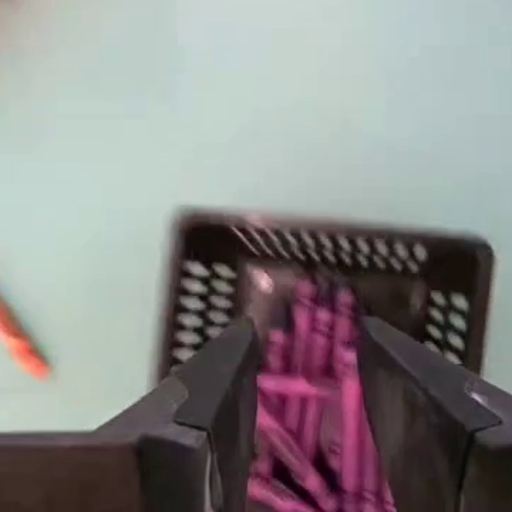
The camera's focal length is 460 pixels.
Prompt: The gripper must shift which way to line up with the black bin @ [324, 290], left or right?
Response: right

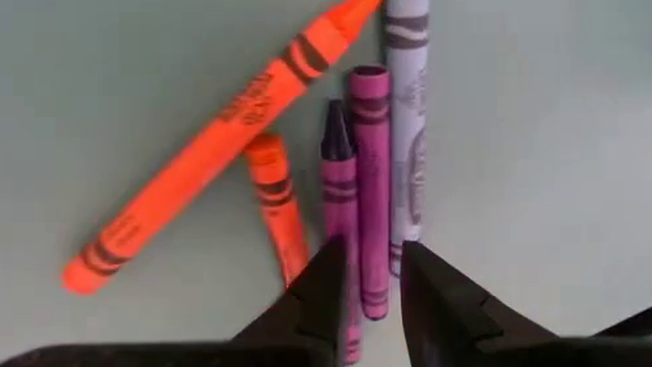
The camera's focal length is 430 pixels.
Prompt: The gripper must shift which way to line up with the orange crayon @ [225, 121], left or right?
Response: left

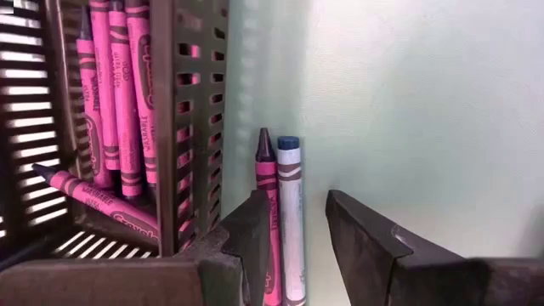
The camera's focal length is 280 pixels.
Prompt: The gripper must shift which way to line up with the black bin @ [191, 127], left or right?
Response: left

